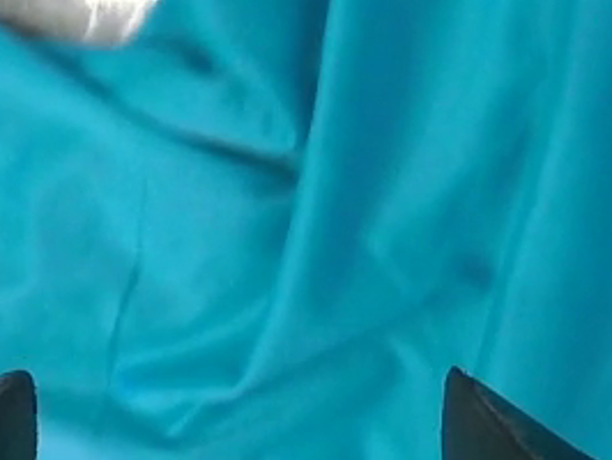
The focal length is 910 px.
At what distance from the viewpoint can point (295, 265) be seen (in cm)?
27.8

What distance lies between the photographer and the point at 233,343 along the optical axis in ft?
1.023

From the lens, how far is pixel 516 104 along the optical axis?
0.275m

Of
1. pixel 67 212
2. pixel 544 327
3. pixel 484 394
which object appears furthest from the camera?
pixel 67 212

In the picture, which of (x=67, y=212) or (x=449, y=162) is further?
(x=67, y=212)

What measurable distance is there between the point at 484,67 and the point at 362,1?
0.042 m

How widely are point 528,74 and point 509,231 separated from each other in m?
0.047

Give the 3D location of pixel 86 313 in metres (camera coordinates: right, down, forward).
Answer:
(-0.081, 0.031, 0.327)

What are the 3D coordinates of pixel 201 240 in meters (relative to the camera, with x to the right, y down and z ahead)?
(-0.036, 0.004, 0.307)

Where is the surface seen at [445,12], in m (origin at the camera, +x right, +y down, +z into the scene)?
(0.041, -0.064, 0.275)

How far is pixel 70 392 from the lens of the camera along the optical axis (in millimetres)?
333

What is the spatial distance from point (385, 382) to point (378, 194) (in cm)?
7.2

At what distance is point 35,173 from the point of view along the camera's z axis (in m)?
0.325

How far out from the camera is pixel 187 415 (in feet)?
1.032

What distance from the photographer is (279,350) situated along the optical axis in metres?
0.286

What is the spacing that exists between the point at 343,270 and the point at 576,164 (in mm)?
75

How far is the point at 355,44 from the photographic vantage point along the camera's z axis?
269mm

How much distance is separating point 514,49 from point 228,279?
0.118 meters

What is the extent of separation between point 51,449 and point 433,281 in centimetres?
15.6

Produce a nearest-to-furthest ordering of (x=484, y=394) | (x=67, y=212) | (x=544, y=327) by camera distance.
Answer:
(x=484, y=394) < (x=544, y=327) < (x=67, y=212)

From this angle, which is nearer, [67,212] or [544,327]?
[544,327]

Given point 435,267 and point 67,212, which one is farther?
point 67,212

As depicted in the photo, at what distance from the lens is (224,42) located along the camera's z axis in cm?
27.8
